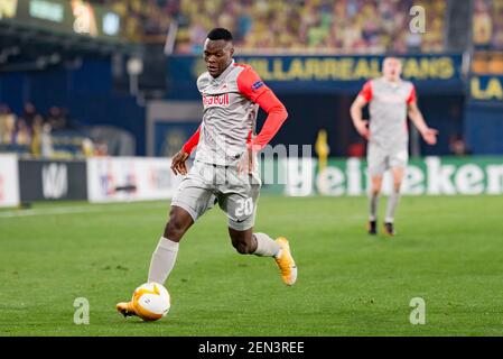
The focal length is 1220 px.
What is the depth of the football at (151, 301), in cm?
889.8
